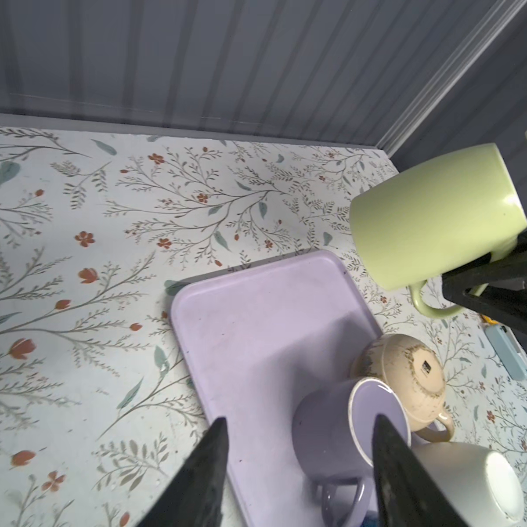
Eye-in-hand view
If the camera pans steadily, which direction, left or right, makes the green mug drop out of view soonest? left
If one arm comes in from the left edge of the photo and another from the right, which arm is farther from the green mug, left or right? left
